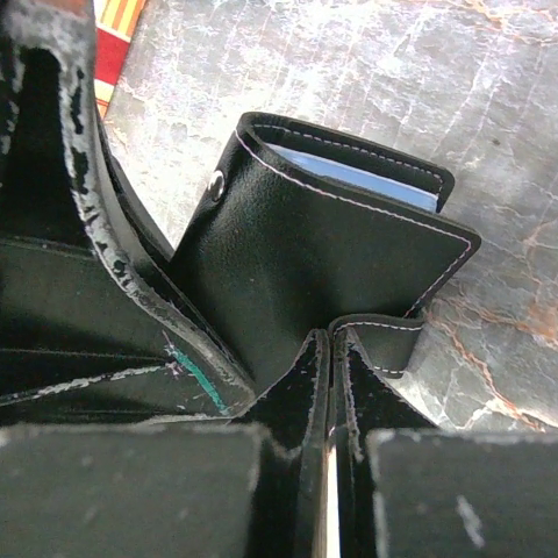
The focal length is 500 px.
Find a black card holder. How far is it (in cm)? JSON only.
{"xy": [309, 255], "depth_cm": 12.2}
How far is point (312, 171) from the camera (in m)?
0.12
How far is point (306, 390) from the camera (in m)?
0.10
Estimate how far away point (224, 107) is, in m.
0.23
